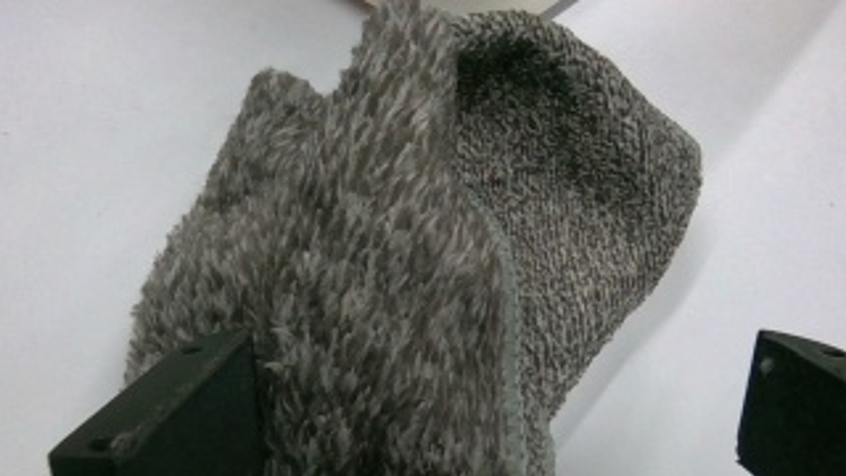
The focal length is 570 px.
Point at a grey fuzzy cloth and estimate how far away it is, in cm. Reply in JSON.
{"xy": [432, 231], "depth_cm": 10.6}
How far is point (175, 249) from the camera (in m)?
0.13
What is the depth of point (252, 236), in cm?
10.6
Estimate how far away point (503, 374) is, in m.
0.12
